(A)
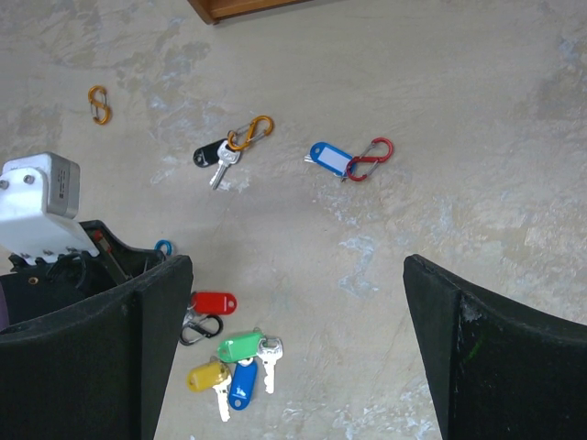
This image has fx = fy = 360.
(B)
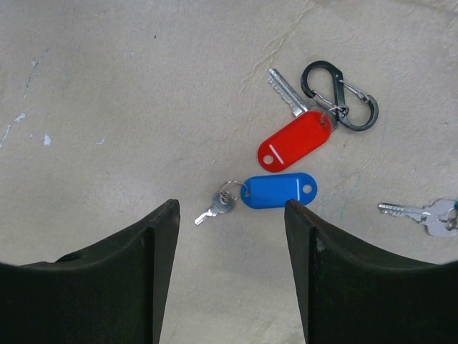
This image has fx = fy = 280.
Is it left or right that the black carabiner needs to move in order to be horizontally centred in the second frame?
left
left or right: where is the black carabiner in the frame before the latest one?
left
